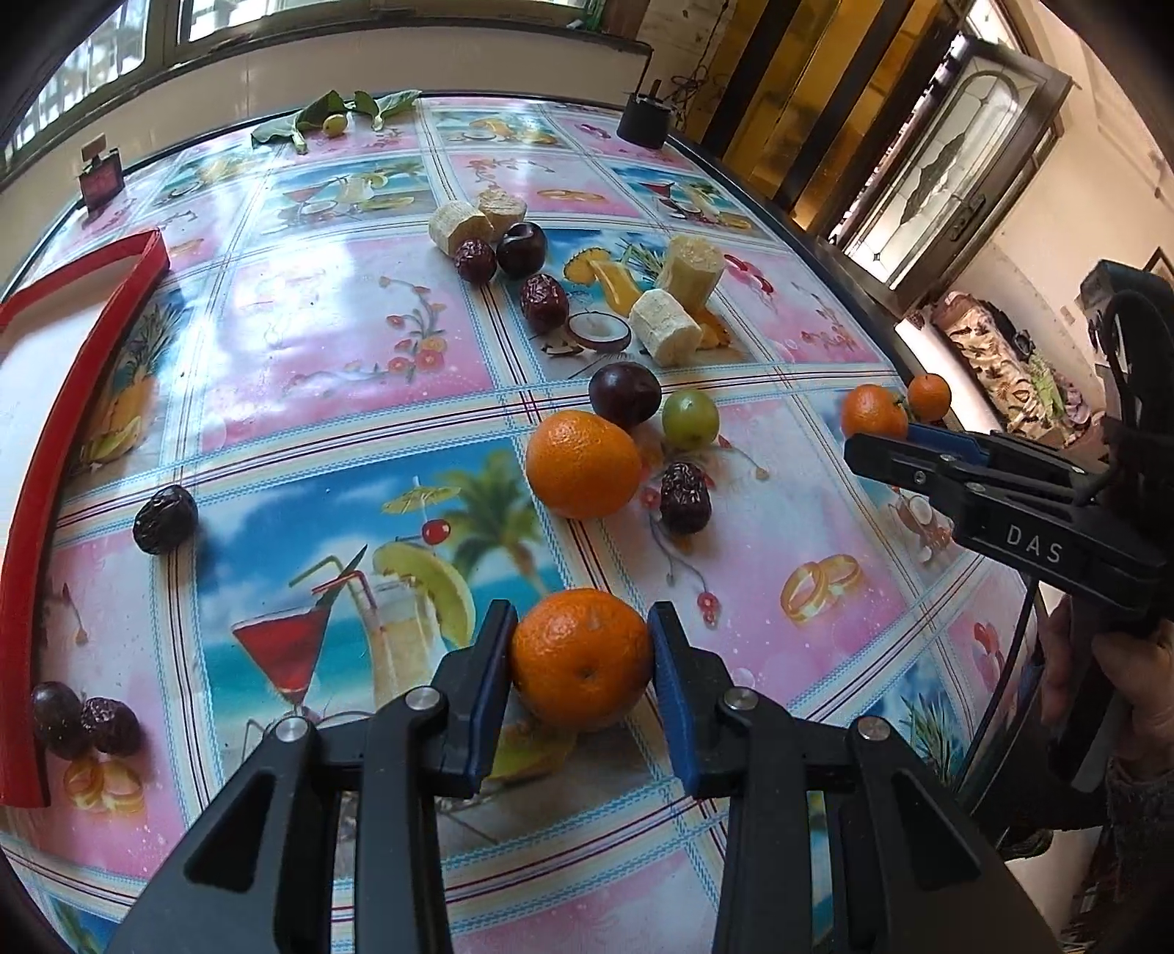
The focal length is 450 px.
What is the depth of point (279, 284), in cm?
16.5
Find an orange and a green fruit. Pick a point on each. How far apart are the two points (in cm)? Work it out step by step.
Orange: pixel (580, 650), depth ≈ 9.6 cm
Green fruit: pixel (690, 419), depth ≈ 16.1 cm
Gap in the image plane ≈ 7.4 cm
Depth gap = 16.1 − 9.6 = 6.5 cm
Straight-line distance = √(gap in the image plane² + depth gap²) = √(7.4² + 6.5²) = 9.8 cm
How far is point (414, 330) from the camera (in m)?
0.170
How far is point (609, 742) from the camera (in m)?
0.111
